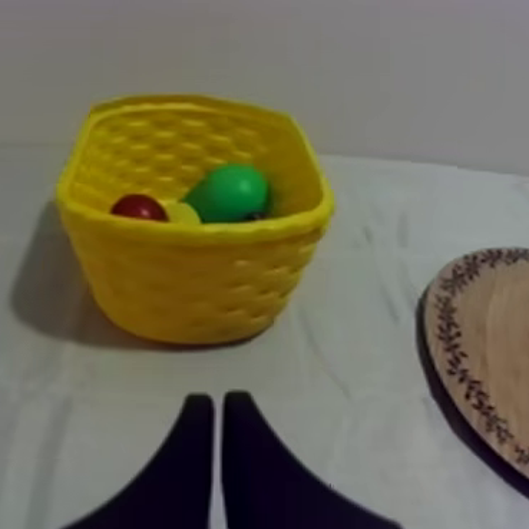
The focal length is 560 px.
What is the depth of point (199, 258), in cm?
32.1
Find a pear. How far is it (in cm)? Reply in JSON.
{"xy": [230, 191], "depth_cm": 45.8}
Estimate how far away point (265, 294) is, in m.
0.359
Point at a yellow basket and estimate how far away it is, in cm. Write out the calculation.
Location: (197, 278)
Edge pixels: (54, 197), (319, 241)
Size in the image = √((319 − 54)² + (241 − 197)²) = 269 px
Actual size ≈ 16.8 cm
Depth = focal length × actual size ÷ size in the image = 560 × 16.8 ÷ 269 = 35.0 cm
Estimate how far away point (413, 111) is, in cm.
63.5
